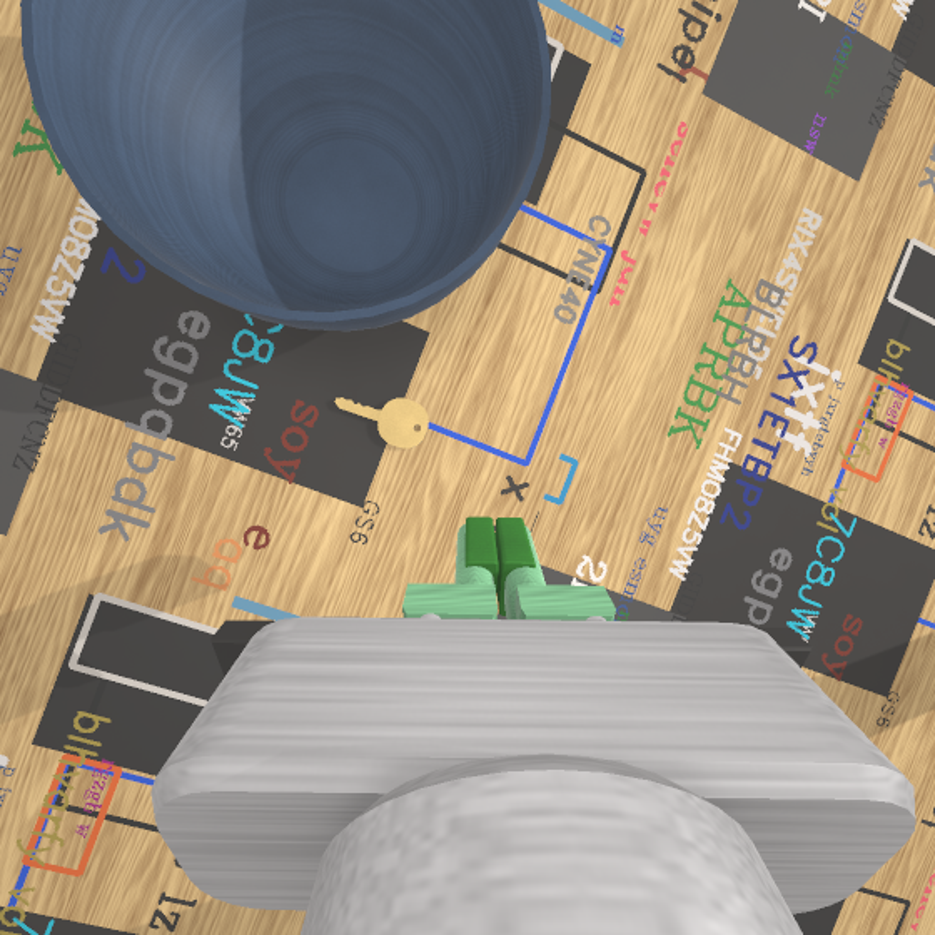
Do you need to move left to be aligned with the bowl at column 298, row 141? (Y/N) Y
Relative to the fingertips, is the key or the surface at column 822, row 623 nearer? The key is the nearer one.
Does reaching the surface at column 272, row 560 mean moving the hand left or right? I'd say left.
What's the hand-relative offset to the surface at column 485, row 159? Approximately 0.2 centimetres left, 14.1 centimetres up and 9.2 centimetres forward.
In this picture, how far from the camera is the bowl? It's 16.7 centimetres away.
